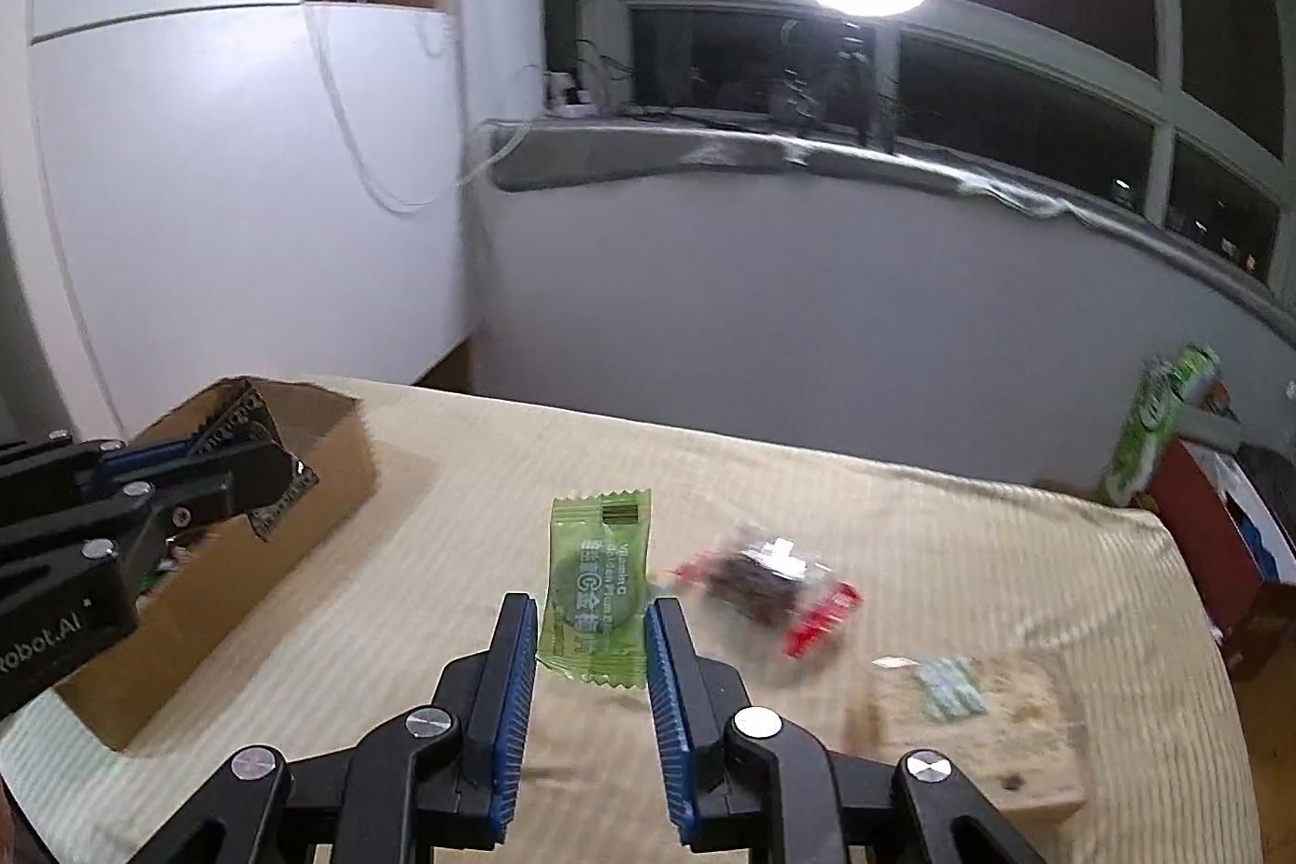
Would a depth camera at this viewpoint give the flat green sweet wrapper a greater depth reading than the dark cake?
[a] yes
[b] no
-> b
If the flat green sweet wrapper were moved to exactly where the dark cake is, would it look bigger in the photo?
[a] no
[b] yes
-> a
